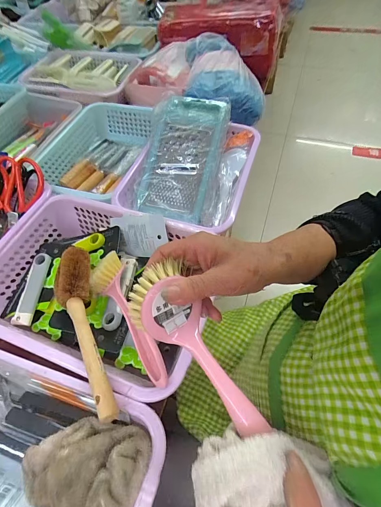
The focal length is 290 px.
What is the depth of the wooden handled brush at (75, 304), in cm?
34.6
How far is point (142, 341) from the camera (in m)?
0.359
